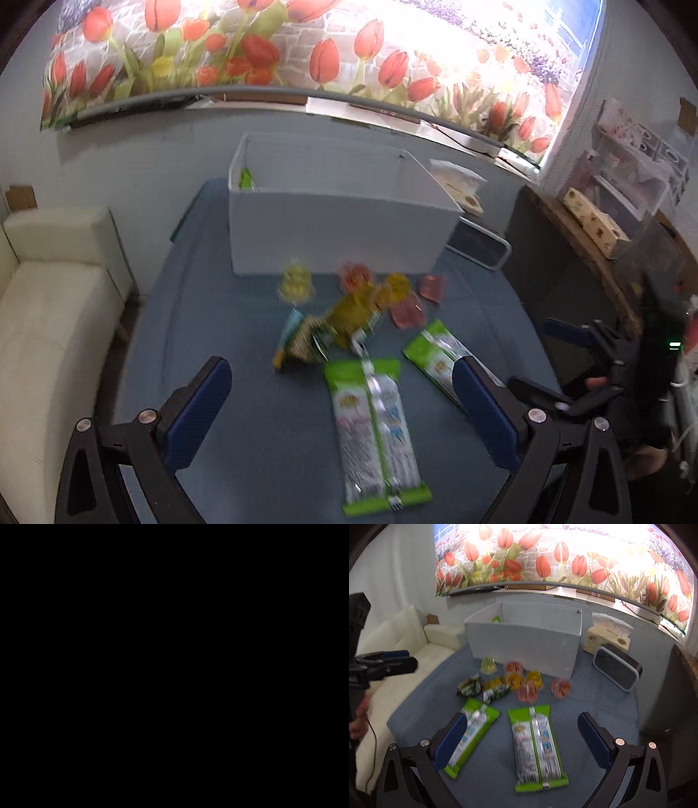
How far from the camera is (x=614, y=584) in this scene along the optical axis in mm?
328

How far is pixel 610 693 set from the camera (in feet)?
0.878

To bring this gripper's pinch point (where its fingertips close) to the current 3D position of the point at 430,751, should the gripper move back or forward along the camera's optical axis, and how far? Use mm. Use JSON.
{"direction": "back", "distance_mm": 74}

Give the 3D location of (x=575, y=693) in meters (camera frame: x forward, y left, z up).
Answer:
(0.278, -0.120, -0.040)

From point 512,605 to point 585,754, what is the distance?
0.480 meters

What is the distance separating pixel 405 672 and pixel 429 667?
853 mm

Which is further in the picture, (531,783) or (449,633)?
(449,633)

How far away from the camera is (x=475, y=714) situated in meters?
0.237

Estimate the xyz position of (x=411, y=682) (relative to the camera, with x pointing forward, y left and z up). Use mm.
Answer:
(687, 747, -47)

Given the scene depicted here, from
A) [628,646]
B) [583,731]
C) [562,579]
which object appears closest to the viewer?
[583,731]

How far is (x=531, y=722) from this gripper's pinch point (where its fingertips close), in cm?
10.5

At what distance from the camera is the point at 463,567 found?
0.493 m

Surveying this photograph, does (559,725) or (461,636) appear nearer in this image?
(559,725)

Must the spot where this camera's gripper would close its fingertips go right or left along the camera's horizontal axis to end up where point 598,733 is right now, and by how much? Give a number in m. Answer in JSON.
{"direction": "right", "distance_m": 0.050}

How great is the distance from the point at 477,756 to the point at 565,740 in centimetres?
15.6

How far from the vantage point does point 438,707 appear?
264mm

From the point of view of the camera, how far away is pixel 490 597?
24.59 inches

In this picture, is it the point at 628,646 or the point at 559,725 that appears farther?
the point at 628,646

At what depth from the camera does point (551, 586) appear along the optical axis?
57.0 centimetres

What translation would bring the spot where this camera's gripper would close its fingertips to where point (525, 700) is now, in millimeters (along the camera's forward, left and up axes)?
(127, -7, -12)

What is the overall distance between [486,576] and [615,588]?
22.48 inches

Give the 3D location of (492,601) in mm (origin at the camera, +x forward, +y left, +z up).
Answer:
(639, 156, 395)

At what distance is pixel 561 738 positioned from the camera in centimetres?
21.0

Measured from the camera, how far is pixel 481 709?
0.808 ft

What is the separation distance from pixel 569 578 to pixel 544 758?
56.5 centimetres

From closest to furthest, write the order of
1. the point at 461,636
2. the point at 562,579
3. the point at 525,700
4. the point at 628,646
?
the point at 525,700, the point at 628,646, the point at 562,579, the point at 461,636

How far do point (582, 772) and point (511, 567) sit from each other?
0.692 metres
